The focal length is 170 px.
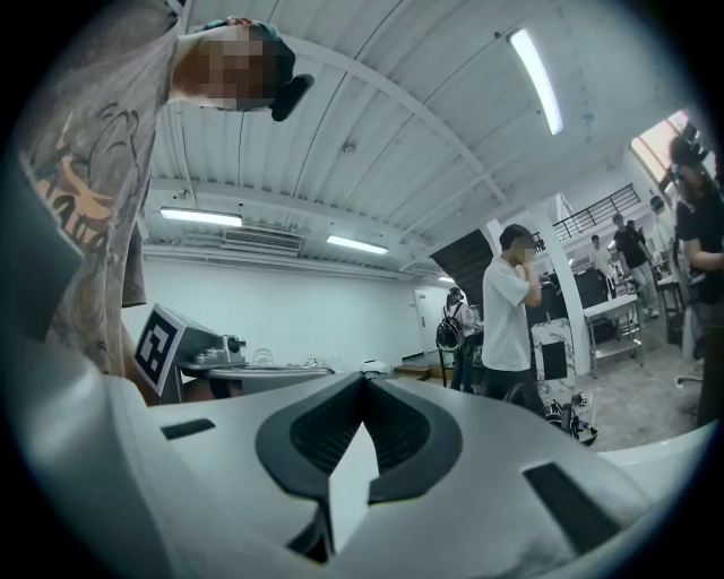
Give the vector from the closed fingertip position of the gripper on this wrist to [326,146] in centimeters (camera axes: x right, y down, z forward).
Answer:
(-37.3, -148.7, 132.3)

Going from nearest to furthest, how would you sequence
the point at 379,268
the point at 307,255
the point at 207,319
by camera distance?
the point at 207,319 → the point at 307,255 → the point at 379,268

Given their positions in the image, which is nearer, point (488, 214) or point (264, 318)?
point (488, 214)

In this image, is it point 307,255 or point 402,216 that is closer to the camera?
point 402,216

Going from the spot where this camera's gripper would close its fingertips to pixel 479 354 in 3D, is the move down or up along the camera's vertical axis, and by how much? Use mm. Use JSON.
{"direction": "down", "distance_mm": 1077}

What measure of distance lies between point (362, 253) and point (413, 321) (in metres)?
2.424

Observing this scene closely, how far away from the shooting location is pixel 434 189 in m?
2.123

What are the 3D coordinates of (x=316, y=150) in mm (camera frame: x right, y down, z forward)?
(-491, -1409, 1457)

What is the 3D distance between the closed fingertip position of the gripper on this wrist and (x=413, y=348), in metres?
4.823

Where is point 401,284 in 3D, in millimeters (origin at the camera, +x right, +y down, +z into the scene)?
(1073, -82, 4849)

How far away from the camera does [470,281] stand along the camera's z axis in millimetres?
3934

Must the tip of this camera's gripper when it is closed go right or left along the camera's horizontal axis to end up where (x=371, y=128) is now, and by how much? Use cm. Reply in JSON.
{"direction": "right", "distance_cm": 8.2}

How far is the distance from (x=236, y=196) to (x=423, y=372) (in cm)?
415.5

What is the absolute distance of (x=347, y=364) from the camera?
3.390 m

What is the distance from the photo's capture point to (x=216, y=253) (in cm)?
233.8

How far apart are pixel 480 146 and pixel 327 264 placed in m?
3.065

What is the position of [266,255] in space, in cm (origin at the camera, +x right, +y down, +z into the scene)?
(-170.2, -56.5, 273.0)

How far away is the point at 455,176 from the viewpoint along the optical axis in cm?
189.8

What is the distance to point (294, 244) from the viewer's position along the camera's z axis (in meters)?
2.761

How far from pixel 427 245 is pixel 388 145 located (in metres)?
2.200

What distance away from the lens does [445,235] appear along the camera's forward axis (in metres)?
3.074

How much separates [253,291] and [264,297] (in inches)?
9.18

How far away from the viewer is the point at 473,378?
211.4 centimetres

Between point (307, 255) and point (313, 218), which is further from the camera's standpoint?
point (307, 255)

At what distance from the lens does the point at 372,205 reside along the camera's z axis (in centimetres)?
237.3

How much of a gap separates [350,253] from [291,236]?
139.4cm

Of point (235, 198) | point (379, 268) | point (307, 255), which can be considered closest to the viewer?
point (235, 198)
